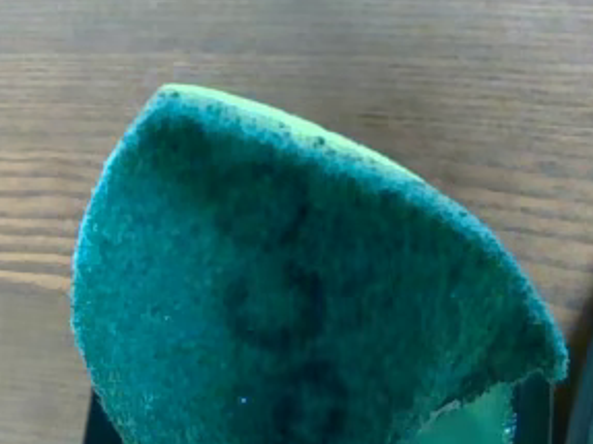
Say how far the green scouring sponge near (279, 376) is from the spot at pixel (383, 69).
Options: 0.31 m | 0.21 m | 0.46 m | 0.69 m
0.31 m
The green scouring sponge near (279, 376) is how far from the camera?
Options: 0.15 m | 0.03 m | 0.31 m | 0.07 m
0.07 m
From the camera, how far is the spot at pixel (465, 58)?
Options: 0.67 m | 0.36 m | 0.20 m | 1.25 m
0.36 m
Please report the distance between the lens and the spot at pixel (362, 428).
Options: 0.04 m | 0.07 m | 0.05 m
0.07 m
